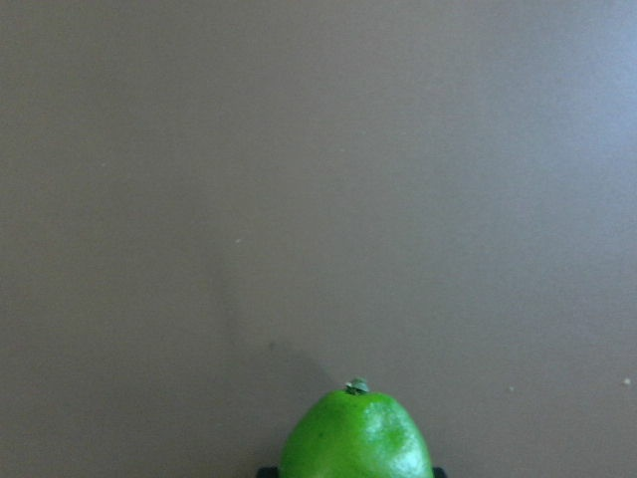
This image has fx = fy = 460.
Question: what is distance of pixel <510, 340> to the camera
[cm]
Answer: roughly 19.1 cm

Question: What's the camera depth reading for pixel <413, 18>, in cm?
Answer: roughly 20.3 cm

Question: How far away from the viewer does pixel <108, 345> sit, in cm?
Answer: roughly 16.1 cm

Question: distance pixel <535, 348> and pixel <108, 345>
[cm]
Answer: roughly 16.6 cm

Question: For this photo, is pixel <518, 134> or pixel <29, 31> closer to the camera?
Answer: pixel <29, 31>

